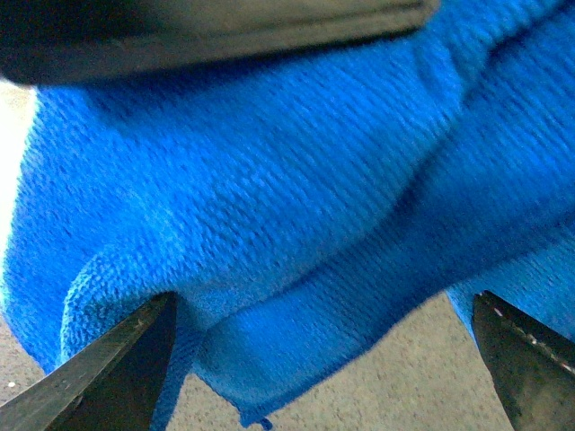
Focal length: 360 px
### vertical offset, wrist-cam image, gripper line to the towel at (306, 193)
Roughly is fine. Spell it out.
Forty millimetres up.

### From the jaws, how far left or right is the towel at (306, 193)? Roughly is fine. Spell it out.
Four millimetres left.

### What's the camera's distance to the towel at (306, 193)? Roughly is fine. Spell it out.
Sixty-eight millimetres.

